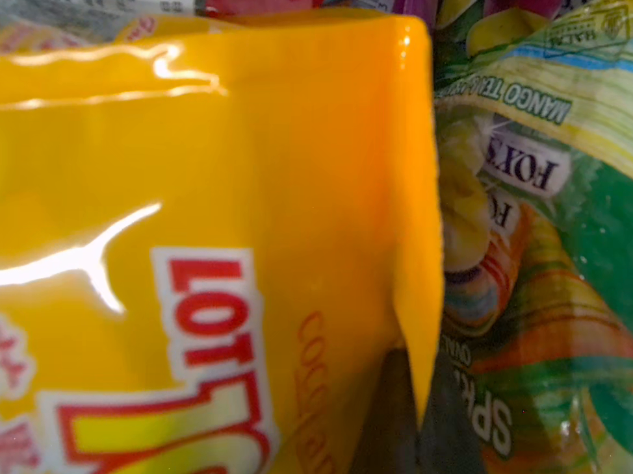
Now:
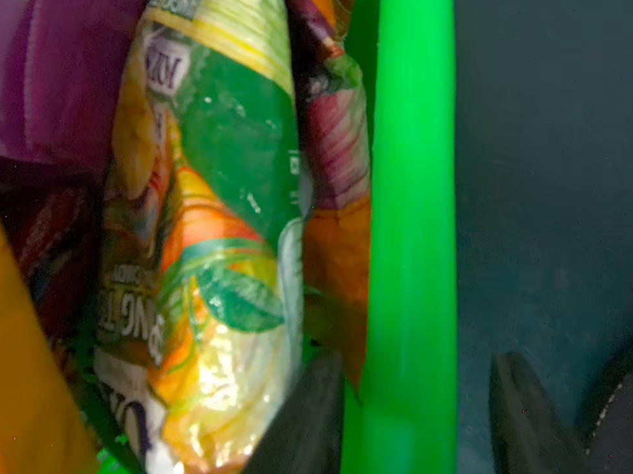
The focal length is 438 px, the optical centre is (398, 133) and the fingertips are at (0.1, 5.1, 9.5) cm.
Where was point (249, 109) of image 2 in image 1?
out of view
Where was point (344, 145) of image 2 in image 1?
out of view
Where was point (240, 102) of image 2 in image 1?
[631, 219]
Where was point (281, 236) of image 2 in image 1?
out of view
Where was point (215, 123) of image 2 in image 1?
[606, 237]
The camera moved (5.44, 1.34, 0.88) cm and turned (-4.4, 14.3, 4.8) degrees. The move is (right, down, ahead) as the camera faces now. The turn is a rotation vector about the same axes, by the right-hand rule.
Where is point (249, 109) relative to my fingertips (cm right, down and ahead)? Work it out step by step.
Same point in image 1: out of view, so can't triangulate
Depth by eye ≈ 9.0 cm
Right of the camera = (x - centre x) · depth / focal length = (249 - 398) · 9.0 / 438 = -3.1 cm
Down from the camera = (y - centre y) · depth / focal length = (109 - 133) · 9.0 / 438 = -0.5 cm
Offset = (right, down, depth) - fingertips = (-3.1, -0.5, 9.0) - (0.1, 5.1, 9.5) = (-3.2, -5.6, -0.5) cm
Is that point where the fingertips would close? no
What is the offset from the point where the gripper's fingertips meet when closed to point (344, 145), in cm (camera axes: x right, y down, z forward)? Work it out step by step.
Same point in image 1: out of view, so can't triangulate
Depth by eye ≈ 10.8 cm
Right of the camera = (x - centre x) · depth / focal length = (344 - 398) · 10.8 / 438 = -1.3 cm
Down from the camera = (y - centre y) · depth / focal length = (145 - 133) · 10.8 / 438 = 0.3 cm
Offset = (right, down, depth) - fingertips = (-1.3, 0.3, 10.8) - (0.1, 5.1, 9.5) = (-1.4, -4.8, 1.3) cm
Is that point where the fingertips would close? no
